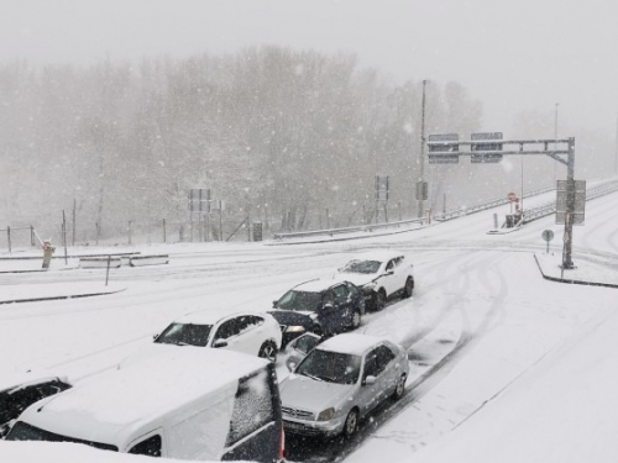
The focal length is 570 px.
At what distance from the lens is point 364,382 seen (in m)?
10.8

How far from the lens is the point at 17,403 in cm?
861

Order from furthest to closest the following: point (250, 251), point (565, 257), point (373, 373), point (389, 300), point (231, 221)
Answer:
point (231, 221), point (250, 251), point (565, 257), point (389, 300), point (373, 373)

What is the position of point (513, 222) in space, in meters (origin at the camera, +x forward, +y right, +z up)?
(43.19, 15.78, 0.67)

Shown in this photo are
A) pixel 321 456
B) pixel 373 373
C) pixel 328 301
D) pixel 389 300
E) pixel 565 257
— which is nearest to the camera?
pixel 321 456

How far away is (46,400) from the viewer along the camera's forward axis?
20.3 feet

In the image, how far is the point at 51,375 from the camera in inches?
365

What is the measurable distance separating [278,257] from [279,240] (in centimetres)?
838

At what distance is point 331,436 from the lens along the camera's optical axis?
9.77 m

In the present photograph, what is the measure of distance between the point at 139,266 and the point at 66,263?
153 inches

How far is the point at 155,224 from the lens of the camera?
62911mm

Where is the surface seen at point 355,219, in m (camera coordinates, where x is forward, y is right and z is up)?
(72.09, 5.92, 1.57)

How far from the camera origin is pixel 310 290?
53.5ft

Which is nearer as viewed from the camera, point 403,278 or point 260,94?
point 403,278

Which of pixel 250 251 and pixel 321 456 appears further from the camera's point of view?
pixel 250 251

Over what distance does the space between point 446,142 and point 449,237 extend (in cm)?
810

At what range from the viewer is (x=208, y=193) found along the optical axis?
36907mm

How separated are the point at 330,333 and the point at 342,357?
14.9 ft

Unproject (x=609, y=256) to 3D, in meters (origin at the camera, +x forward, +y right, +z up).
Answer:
(30.69, 16.60, -1.36)

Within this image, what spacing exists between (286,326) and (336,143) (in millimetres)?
50700

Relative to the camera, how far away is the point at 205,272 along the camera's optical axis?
2720cm

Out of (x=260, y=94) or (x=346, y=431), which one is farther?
(x=260, y=94)

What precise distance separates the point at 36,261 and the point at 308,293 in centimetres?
2038
